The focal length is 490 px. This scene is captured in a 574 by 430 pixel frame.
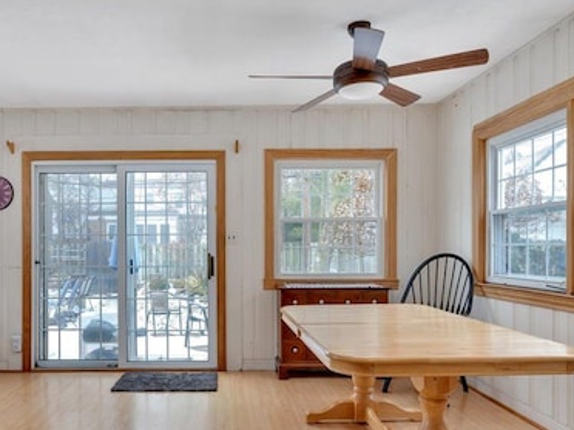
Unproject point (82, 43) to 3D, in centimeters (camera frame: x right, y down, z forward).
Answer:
(-135, -112, 315)

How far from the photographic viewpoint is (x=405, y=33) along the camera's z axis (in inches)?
129

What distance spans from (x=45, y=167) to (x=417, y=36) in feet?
11.1

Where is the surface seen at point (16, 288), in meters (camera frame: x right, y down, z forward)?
(-2.57, 0.70, 4.32)

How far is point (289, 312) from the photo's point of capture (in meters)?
3.17

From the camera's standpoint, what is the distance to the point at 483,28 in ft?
10.8

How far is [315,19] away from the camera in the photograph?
3003mm

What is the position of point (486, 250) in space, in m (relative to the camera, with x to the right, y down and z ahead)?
(1.57, 0.29, 4.16)

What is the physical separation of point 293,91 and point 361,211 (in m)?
1.36

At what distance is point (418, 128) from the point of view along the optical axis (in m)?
4.96

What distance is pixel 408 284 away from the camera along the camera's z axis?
4580mm

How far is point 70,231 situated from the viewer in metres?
4.48

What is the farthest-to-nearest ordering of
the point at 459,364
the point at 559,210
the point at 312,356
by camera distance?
1. the point at 312,356
2. the point at 559,210
3. the point at 459,364

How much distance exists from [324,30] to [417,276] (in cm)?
259

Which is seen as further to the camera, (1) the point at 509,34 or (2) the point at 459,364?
(1) the point at 509,34

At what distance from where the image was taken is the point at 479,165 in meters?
4.22

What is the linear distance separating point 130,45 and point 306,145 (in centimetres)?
203

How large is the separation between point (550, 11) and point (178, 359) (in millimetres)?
3855

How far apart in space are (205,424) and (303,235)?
2.15 m

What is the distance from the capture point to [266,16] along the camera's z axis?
293 cm

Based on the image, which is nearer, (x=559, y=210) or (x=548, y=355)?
(x=548, y=355)

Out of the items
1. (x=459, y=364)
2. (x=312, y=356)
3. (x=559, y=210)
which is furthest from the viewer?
(x=312, y=356)

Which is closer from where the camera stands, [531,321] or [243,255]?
[531,321]
